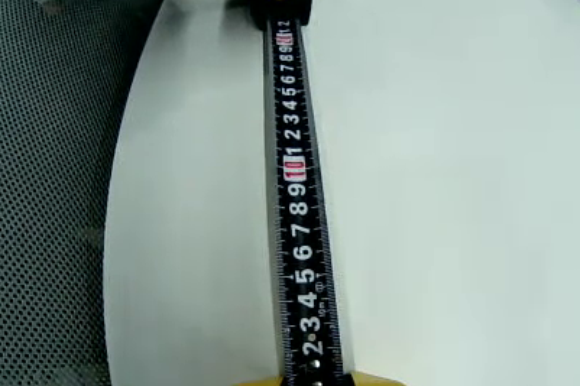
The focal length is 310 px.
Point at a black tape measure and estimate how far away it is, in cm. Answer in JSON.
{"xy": [307, 310], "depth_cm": 12.2}
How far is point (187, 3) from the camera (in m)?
0.21
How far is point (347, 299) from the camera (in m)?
0.13
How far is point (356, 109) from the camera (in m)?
0.16
